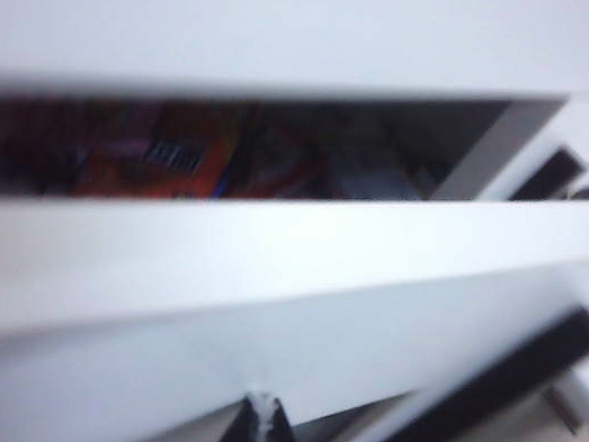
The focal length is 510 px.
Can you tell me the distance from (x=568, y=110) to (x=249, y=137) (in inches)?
15.60

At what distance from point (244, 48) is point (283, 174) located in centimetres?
46.4

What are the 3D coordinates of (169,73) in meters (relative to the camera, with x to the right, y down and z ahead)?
(-0.020, -0.023, 0.081)

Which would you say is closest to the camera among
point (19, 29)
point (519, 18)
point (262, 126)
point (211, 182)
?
point (19, 29)

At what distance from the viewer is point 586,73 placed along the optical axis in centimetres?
16.0

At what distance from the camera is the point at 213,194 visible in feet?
1.605

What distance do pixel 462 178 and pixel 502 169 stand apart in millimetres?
20

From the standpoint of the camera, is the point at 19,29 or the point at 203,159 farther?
the point at 203,159

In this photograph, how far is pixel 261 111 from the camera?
585 millimetres

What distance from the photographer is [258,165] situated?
1.772 feet

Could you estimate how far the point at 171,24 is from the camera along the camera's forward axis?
75 millimetres

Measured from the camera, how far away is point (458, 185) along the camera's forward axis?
0.727 feet

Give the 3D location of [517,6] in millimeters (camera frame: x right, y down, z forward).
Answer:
(51, -49, 114)

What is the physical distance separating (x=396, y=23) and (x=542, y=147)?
130 millimetres

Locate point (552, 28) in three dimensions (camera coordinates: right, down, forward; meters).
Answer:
(0.066, -0.050, 0.129)

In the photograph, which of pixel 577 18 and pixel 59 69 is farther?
pixel 577 18

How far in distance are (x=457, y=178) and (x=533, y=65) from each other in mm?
86

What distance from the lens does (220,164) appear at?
497 millimetres

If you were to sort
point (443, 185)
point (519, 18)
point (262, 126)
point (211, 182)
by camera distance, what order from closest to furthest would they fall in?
point (519, 18) < point (443, 185) < point (211, 182) < point (262, 126)

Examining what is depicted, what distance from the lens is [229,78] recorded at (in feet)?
0.291

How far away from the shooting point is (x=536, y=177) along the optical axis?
0.730ft

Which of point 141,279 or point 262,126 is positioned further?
point 262,126
